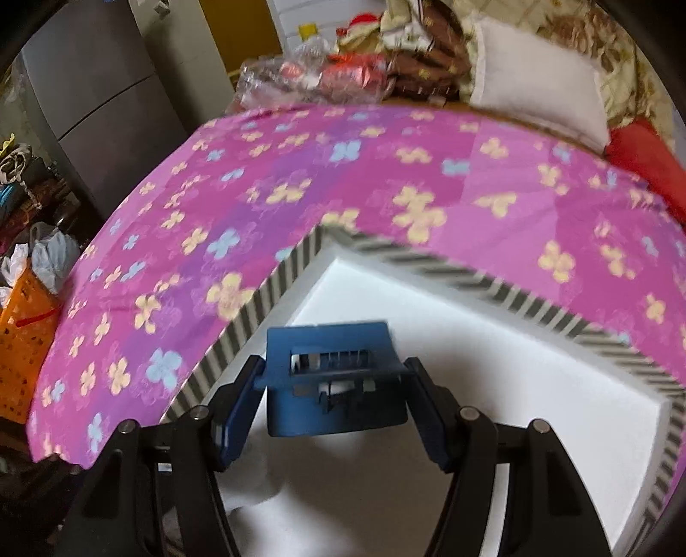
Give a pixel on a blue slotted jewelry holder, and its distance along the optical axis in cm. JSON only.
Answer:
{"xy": [329, 342], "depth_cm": 11.9}

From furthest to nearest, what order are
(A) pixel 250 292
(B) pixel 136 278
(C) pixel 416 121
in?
1. (C) pixel 416 121
2. (B) pixel 136 278
3. (A) pixel 250 292

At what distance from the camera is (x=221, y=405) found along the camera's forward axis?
7.9 centimetres

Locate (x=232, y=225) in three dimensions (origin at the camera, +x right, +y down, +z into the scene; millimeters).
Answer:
(-106, -73, 261)

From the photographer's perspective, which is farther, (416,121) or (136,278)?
(416,121)

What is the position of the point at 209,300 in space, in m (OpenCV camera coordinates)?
(-0.102, 0.006, 0.205)

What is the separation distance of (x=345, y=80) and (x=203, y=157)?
388 millimetres

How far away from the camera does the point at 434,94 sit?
459mm

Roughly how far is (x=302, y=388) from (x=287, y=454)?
6.2 centimetres

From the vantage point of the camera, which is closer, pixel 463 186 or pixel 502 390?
pixel 502 390

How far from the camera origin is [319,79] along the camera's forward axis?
521 mm

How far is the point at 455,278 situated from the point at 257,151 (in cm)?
37.4

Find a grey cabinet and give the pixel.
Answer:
(98, 98)

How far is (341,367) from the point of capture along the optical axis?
0.114 metres

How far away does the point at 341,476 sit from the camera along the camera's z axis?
0.374ft

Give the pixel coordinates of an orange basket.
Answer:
(21, 342)

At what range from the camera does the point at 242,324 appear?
0.146m

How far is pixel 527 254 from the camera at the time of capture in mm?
163

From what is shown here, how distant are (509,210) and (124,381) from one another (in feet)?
1.238

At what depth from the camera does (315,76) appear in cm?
52.7
